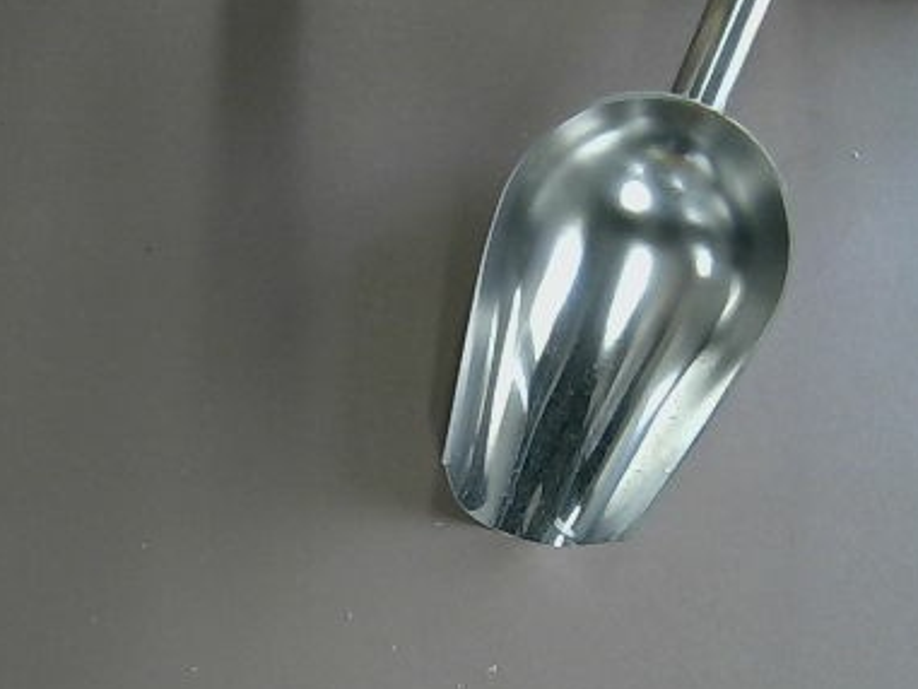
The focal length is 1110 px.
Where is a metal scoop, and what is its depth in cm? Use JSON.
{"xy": [634, 263], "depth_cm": 36.3}
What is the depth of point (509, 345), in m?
0.35
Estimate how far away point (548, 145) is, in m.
0.34
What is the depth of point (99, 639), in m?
0.36
